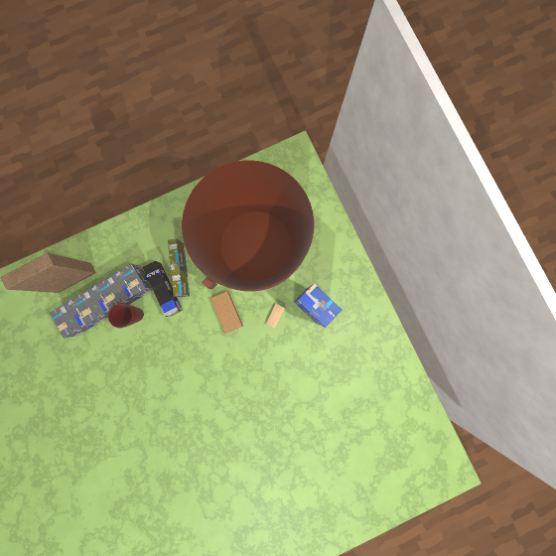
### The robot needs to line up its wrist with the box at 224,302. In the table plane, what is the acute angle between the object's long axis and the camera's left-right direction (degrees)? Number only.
66

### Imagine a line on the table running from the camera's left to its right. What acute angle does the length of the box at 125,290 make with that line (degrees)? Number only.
32

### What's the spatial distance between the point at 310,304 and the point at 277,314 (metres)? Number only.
0.186

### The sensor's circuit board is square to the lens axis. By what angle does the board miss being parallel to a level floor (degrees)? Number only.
5

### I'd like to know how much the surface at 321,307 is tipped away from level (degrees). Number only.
0

